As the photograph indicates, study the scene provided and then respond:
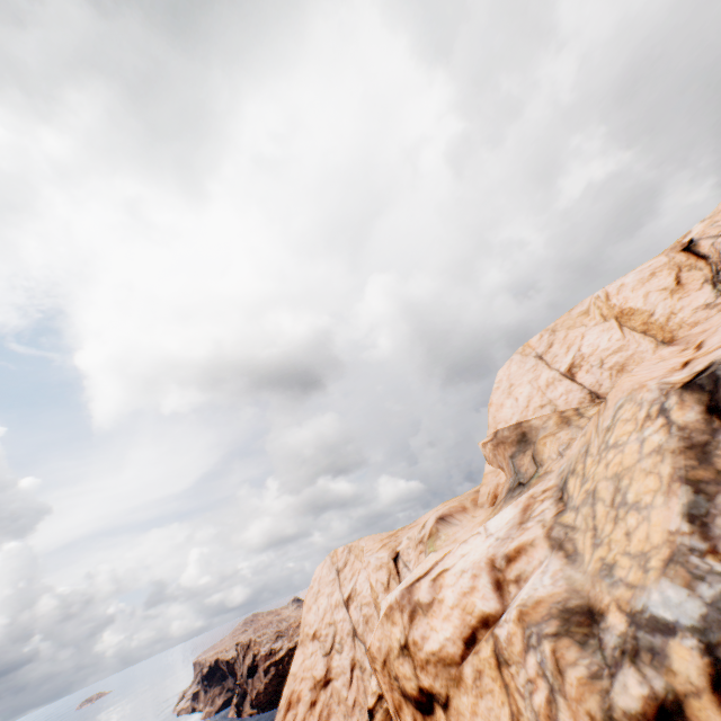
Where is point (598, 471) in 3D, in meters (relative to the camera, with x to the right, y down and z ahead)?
(8.32, 3.87, 12.59)

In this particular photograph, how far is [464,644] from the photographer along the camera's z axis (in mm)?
13938

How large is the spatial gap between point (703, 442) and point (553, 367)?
2748cm

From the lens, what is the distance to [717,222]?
2427 cm

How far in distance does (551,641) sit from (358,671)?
133 feet

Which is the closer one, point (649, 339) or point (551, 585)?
point (551, 585)

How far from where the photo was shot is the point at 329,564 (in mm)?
52469

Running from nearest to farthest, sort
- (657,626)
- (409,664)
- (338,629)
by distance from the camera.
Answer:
(657,626), (409,664), (338,629)

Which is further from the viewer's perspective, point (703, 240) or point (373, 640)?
point (703, 240)

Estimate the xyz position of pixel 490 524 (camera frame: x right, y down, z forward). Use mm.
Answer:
(5893, 7424, 16328)

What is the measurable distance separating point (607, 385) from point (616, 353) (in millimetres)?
2767

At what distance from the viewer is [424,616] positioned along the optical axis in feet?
50.6

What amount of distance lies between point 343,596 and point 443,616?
38.2 meters

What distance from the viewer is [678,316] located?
24.7 metres

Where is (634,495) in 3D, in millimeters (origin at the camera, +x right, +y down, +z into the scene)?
(8091, 3971, 10633)

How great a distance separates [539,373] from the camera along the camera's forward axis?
121 feet

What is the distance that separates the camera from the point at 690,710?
7.37 metres

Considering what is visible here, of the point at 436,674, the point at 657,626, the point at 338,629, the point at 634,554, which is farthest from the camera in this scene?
the point at 338,629

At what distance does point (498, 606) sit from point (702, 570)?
7.49 metres

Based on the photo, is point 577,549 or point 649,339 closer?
point 577,549

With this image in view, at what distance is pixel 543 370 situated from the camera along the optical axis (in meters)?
36.5

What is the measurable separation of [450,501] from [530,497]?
89.3 ft

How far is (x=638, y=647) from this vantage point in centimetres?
873
